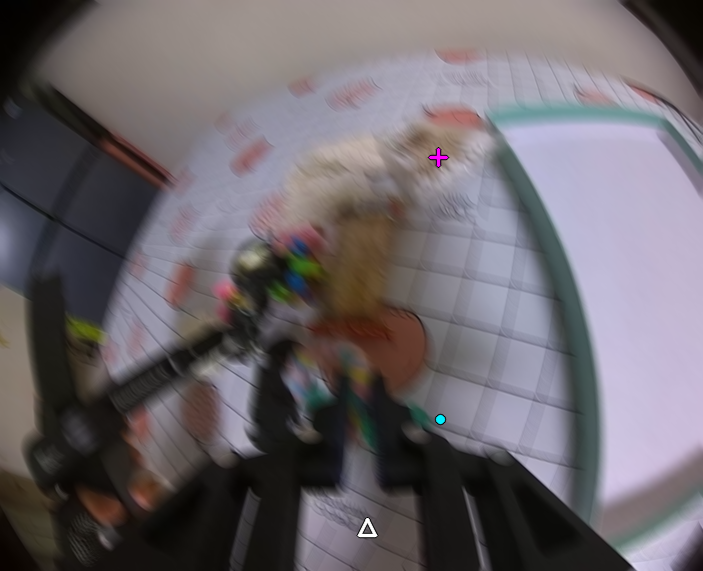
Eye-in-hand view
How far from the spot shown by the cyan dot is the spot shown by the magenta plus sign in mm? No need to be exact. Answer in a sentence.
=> Measured point to point, the spot shown by the magenta plus sign and the spot shown by the cyan dot are 158 mm apart.
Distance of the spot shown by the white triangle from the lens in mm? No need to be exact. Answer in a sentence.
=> The photo places the spot shown by the white triangle at a depth of 126 mm.
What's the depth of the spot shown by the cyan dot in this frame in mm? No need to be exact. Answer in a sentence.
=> The range from the camera to the spot shown by the cyan dot is 134 mm.
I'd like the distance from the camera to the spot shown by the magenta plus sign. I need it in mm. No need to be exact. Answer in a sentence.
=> The spot shown by the magenta plus sign appears at a camera distance of 149 mm.
